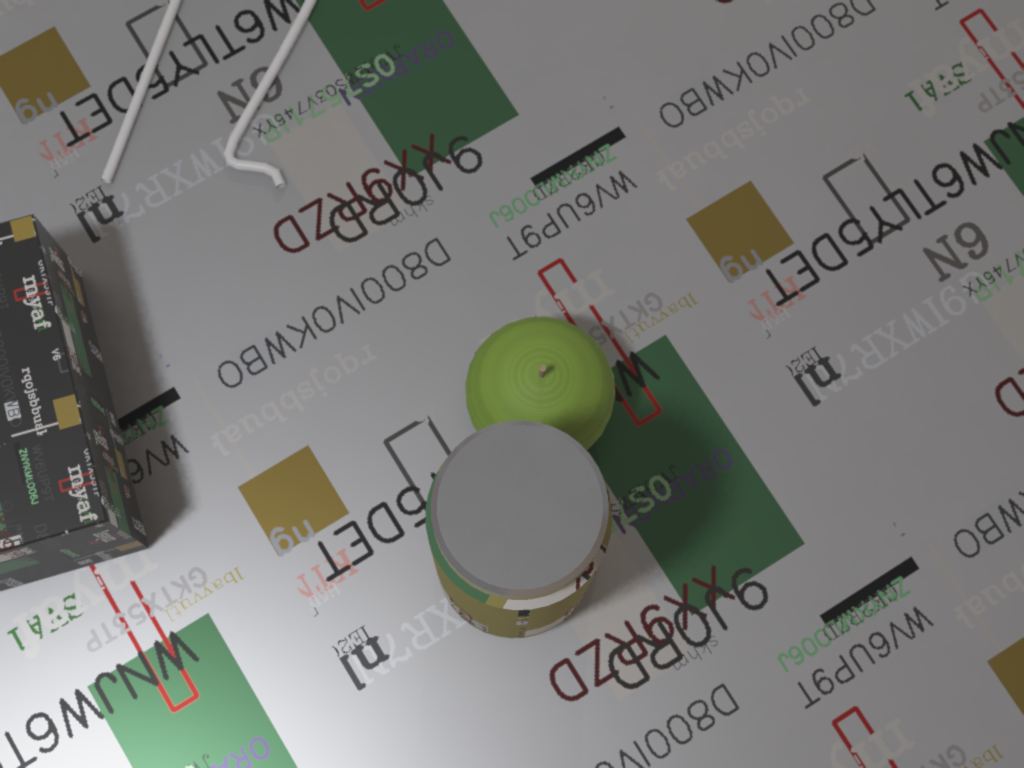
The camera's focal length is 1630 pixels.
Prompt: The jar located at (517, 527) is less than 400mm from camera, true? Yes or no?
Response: No.

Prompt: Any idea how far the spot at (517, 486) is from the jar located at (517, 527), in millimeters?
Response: 13

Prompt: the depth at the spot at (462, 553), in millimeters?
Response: 522

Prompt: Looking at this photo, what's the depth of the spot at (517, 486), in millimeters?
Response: 527

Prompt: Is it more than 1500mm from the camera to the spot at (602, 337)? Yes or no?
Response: No.

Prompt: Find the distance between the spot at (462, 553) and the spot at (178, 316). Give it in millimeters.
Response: 221

